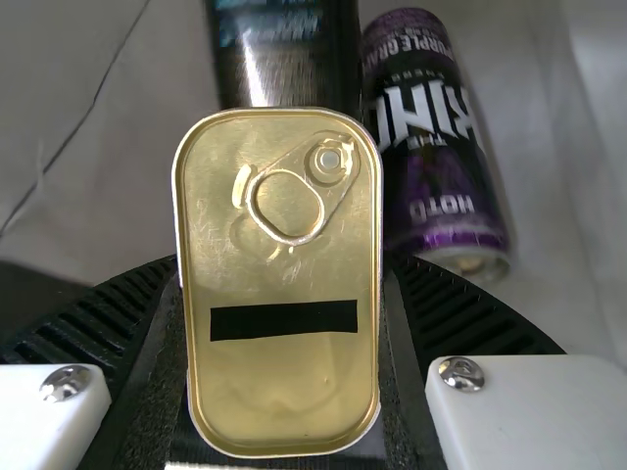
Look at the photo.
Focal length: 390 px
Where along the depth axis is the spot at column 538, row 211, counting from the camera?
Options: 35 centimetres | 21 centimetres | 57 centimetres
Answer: 21 centimetres
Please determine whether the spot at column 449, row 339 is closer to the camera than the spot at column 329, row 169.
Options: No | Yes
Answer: Yes
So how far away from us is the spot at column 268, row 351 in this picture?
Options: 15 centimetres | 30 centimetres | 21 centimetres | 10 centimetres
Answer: 10 centimetres
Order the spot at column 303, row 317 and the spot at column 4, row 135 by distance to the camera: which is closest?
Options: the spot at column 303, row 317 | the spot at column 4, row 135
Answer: the spot at column 303, row 317
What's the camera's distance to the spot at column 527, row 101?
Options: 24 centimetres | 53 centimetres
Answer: 24 centimetres
